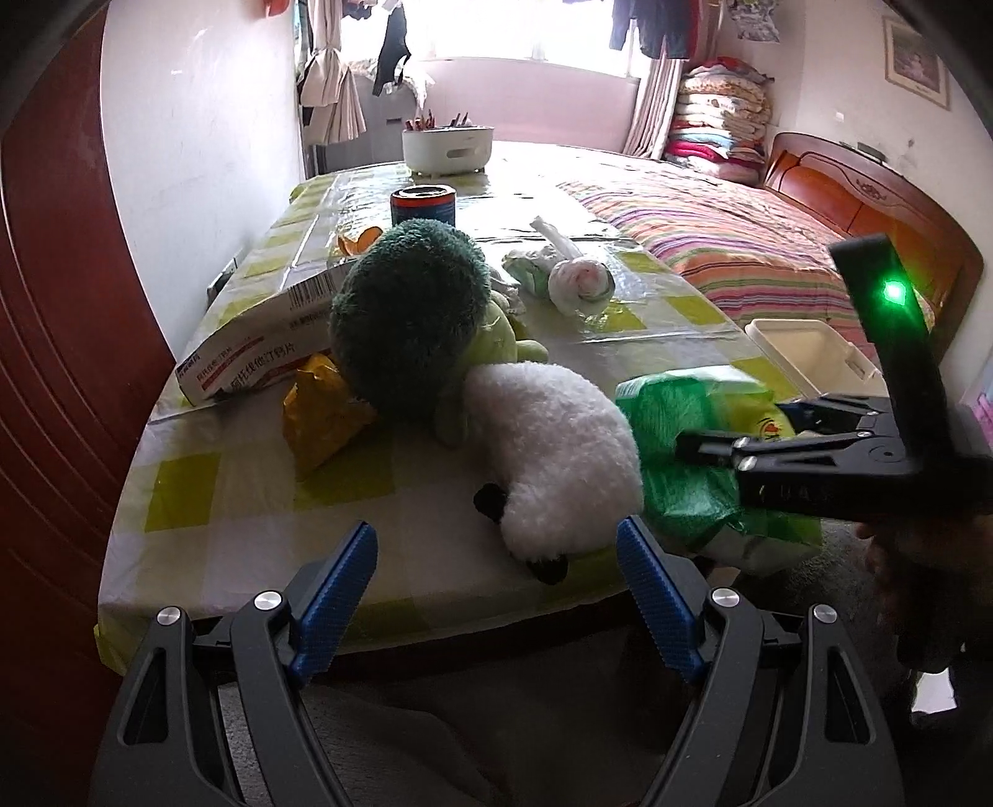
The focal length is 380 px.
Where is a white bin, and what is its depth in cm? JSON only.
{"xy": [812, 354], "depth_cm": 37.6}
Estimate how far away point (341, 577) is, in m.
0.087
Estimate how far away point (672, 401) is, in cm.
18.7
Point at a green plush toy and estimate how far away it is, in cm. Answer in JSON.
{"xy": [415, 315], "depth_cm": 15.0}
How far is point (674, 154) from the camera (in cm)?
209.9
